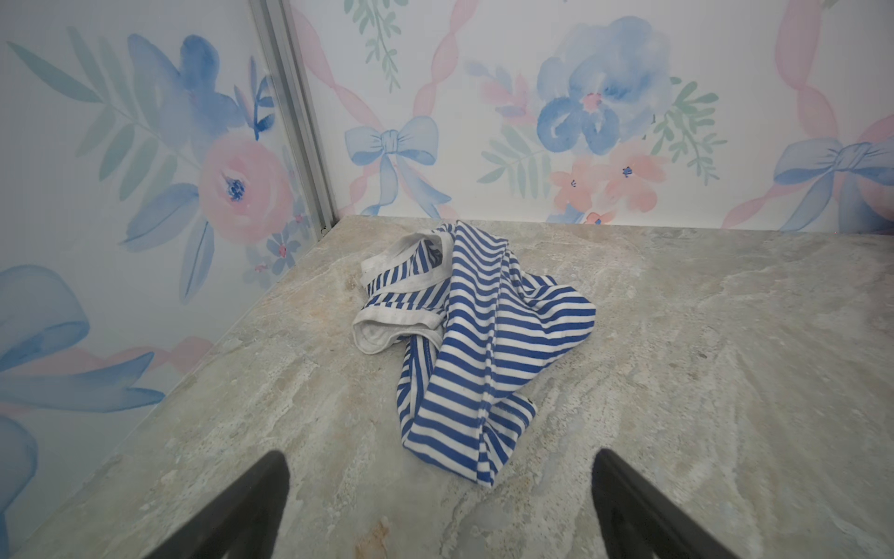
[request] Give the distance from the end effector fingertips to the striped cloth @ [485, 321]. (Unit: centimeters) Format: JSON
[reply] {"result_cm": 12.7}
